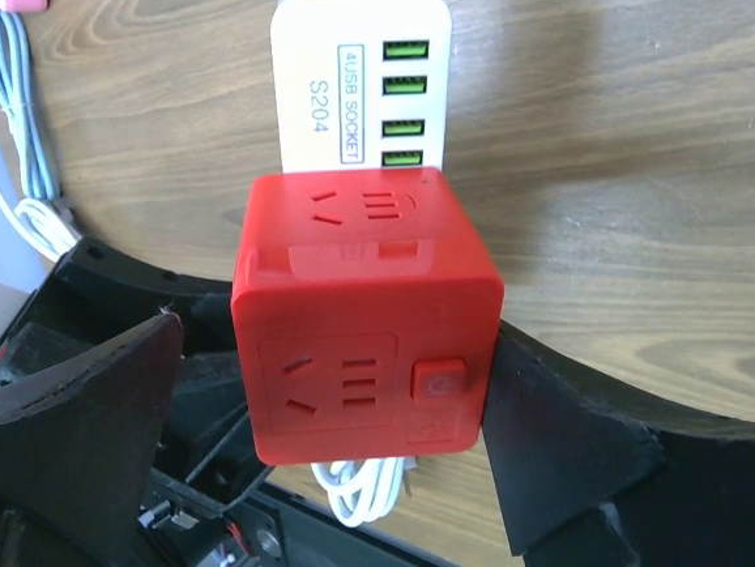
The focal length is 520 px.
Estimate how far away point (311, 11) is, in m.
0.12
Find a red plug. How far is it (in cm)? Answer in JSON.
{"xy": [367, 286], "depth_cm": 10.6}
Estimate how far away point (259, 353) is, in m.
0.11
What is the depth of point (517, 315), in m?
0.25
